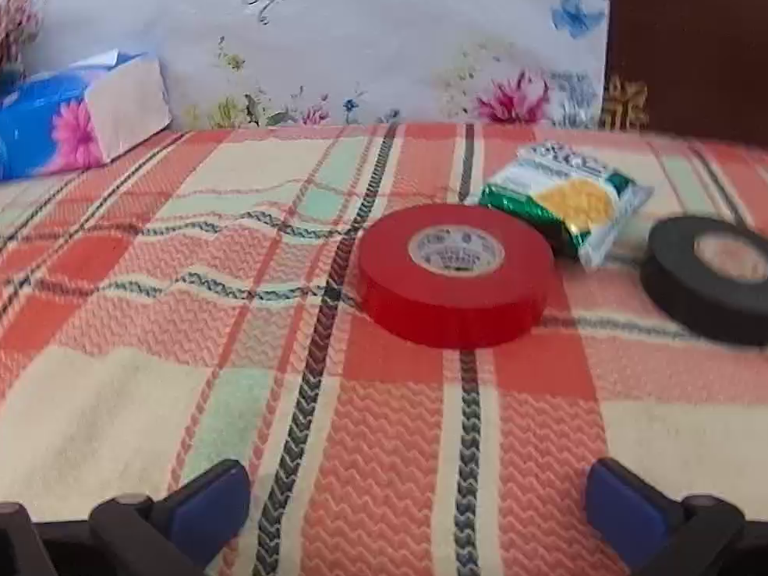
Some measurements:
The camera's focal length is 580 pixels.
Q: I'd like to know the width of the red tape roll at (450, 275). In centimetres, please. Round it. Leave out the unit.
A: 7
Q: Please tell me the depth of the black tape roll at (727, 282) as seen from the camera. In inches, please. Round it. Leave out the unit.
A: 8
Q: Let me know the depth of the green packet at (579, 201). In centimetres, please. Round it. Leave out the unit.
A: 23
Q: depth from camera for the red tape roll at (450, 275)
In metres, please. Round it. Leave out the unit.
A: 0.20
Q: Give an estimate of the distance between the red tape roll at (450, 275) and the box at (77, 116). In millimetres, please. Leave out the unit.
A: 278
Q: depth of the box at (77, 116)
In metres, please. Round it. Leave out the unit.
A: 0.31
